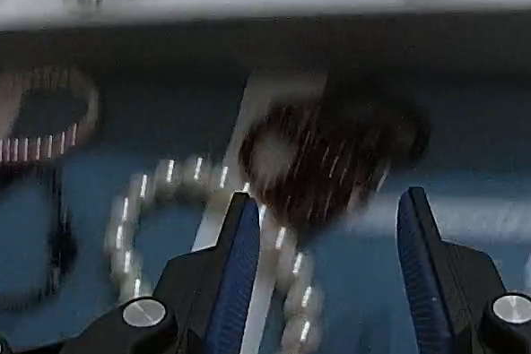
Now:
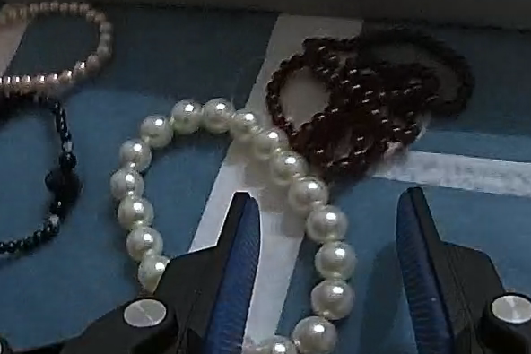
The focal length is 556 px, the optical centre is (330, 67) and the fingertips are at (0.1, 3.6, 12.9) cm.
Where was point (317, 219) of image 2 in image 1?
[284, 271]
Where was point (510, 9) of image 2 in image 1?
[462, 58]
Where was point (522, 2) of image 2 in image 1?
[472, 51]
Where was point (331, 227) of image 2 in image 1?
[298, 276]
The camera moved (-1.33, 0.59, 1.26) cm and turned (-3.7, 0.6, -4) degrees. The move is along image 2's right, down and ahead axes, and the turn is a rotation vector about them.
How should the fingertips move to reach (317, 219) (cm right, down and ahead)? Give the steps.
Same point in image 1: (284, 271)
Lens distortion: small
With the camera's turn undone = (284, 271) rotated by (3.7, -0.6, 4) degrees = (267, 228)
Disparity in x = 267 - 317 = -50 px
Pixels from centre = 267 - 330 = -63 px
Depth = (focal length * move right - pixels from centre * move ahead) / disparity = (556 * (-1.33) - (-63) * 1.26) / (-50) = (-739.48 - (-79.38)) / (-50) = -660.1 / (-50) = 13.2 cm
Right of the camera = (x - centre x) * depth / focal length = (317 - 330) * 13.2 / 556 = -0.3 cm
Down from the camera = (y - centre y) * depth / focal length = (219 - 67) * 13.2 / 556 = 3.6 cm
Offset = (right, down, depth) - fingertips = (-0.3, 3.6, 13.2) - (0.1, 3.6, 12.9) = (-0.4, 0.0, 0.3) cm
If I closed now, would that point be between the fingertips? yes
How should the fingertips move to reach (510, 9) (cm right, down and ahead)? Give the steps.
Same point in image 1: (462, 58)
Lens distortion: too large to triangulate
Depth: about 15.2 cm
Right of the camera: about 5.2 cm
Down from the camera: about -1.7 cm
Offset = (right, down, depth) - fingertips = (5.2, -1.7, 15.2) - (0.1, 3.6, 12.9) = (5.1, -5.3, 2.3) cm
If I closed now, would that point be between the fingertips? no
